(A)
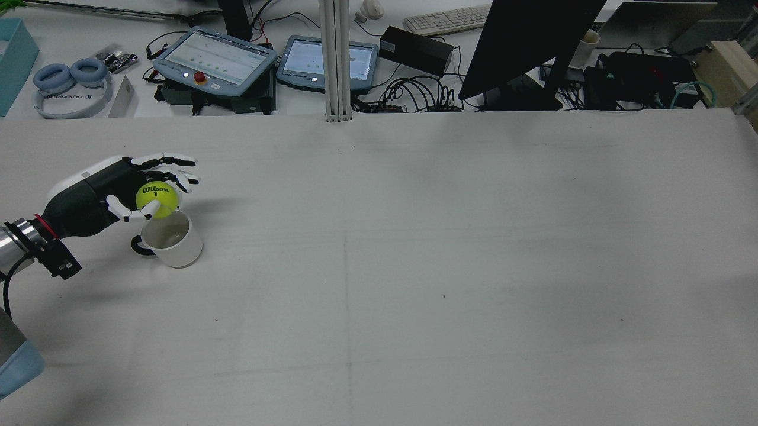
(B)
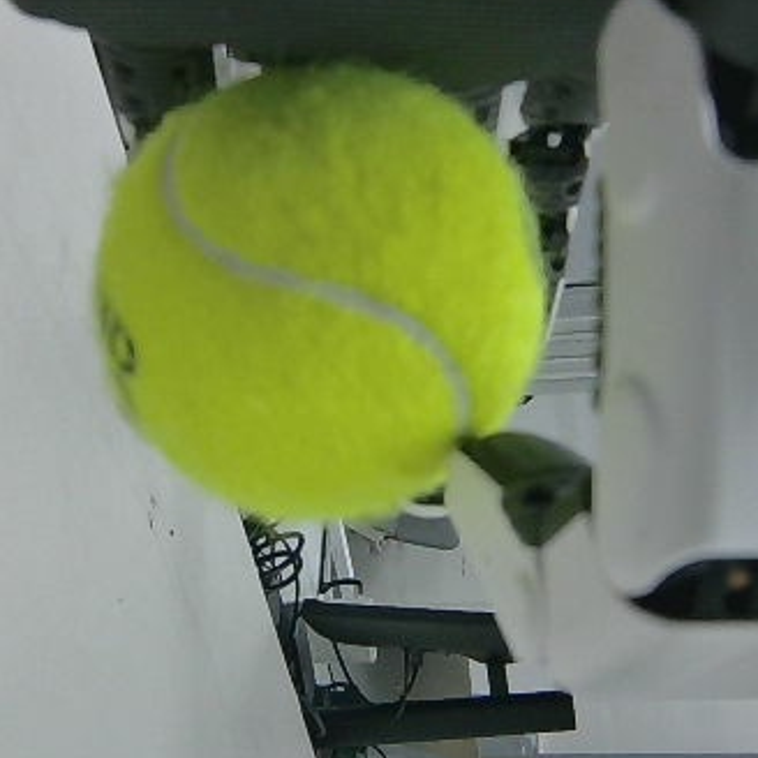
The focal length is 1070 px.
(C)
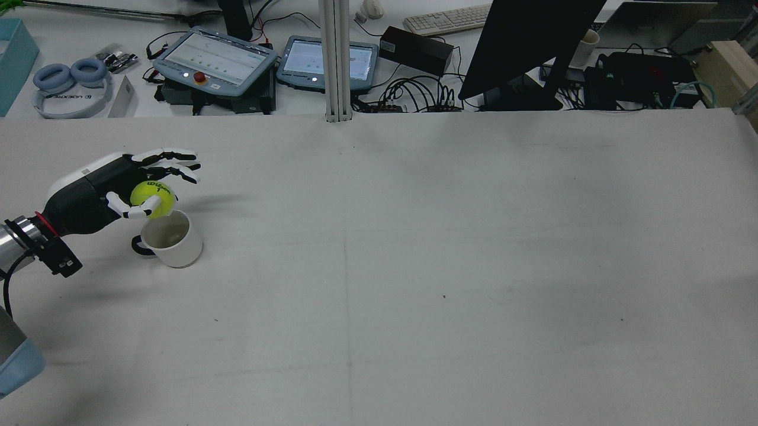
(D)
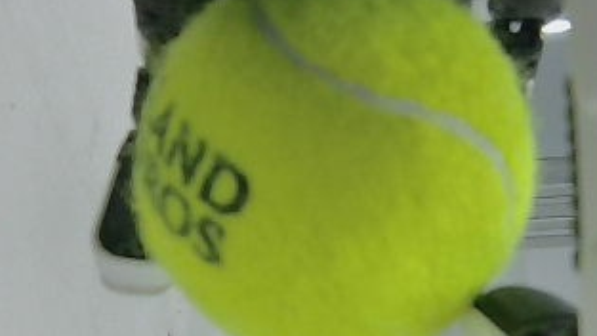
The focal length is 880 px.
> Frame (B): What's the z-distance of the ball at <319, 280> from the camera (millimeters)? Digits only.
103
